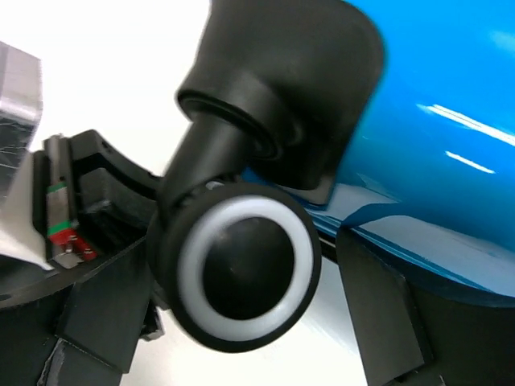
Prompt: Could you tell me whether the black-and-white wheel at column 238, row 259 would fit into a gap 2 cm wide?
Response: No.

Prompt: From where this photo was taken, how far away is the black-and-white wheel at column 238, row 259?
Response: Approximately 101 mm.

